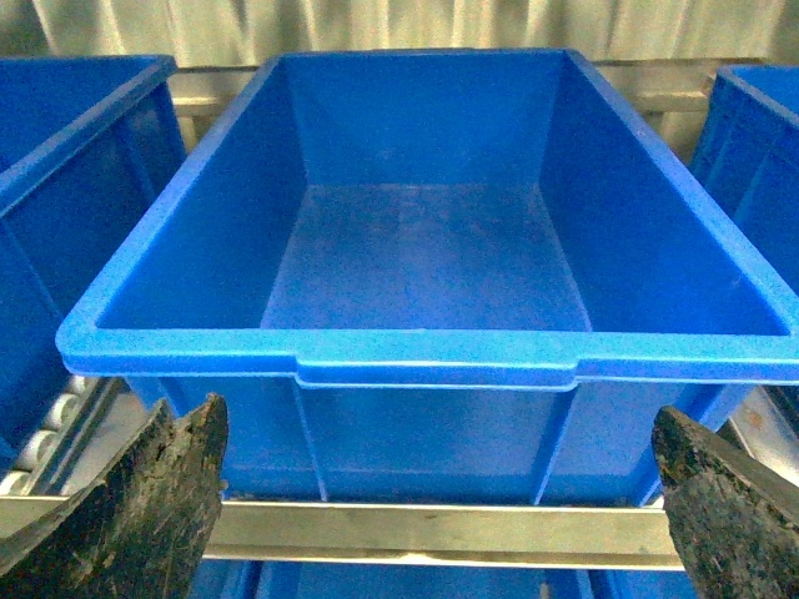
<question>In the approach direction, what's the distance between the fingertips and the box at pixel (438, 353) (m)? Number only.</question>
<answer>0.094</answer>
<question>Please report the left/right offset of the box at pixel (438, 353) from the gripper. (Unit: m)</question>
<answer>0.009 to the right</answer>
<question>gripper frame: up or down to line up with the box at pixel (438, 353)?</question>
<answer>down</answer>
